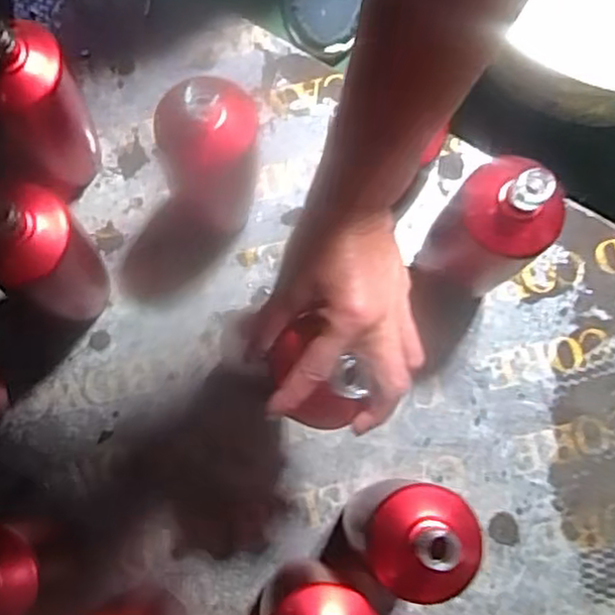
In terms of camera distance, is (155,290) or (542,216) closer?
(542,216)

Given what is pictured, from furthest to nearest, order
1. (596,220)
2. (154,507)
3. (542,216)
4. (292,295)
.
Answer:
(596,220) > (154,507) > (542,216) > (292,295)

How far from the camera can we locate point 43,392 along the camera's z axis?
0.628 meters

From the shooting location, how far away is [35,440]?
61.7 cm

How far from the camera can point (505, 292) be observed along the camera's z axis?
2.280 feet

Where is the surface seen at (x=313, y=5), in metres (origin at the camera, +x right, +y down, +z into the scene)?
(0.004, -0.351, 0.813)

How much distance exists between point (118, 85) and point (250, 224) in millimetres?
210

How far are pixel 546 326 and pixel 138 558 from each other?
1.478 ft

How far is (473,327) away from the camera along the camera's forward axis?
0.685 m

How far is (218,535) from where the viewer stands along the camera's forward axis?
0.614 metres

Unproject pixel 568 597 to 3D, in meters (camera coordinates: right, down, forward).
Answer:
(0.234, 0.263, 0.624)

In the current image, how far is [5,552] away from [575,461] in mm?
505

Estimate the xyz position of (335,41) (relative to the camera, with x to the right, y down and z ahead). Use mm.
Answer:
(30, -313, 824)

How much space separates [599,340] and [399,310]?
13.83 inches

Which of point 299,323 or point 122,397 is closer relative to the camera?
point 299,323

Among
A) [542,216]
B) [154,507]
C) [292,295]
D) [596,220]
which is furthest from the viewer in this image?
[596,220]

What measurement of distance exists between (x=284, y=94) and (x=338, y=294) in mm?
400

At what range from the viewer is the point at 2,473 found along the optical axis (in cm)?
61.0

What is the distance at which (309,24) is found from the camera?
2.688 ft

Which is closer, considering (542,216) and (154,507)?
(542,216)

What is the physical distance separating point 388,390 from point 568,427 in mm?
319

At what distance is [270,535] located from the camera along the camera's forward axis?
2.019 feet

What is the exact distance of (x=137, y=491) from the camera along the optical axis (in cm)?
62.6
